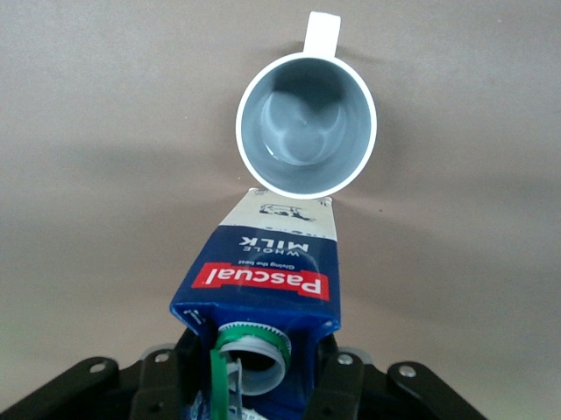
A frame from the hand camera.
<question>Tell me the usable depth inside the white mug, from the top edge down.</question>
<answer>About 92 millimeters.</answer>
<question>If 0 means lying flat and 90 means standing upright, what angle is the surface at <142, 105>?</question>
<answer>About 0 deg.</answer>
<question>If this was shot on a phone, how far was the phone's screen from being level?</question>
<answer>About 17 deg.</answer>
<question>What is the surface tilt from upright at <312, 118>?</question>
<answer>About 85 deg.</answer>
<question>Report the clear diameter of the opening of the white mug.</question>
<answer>About 75 millimeters.</answer>
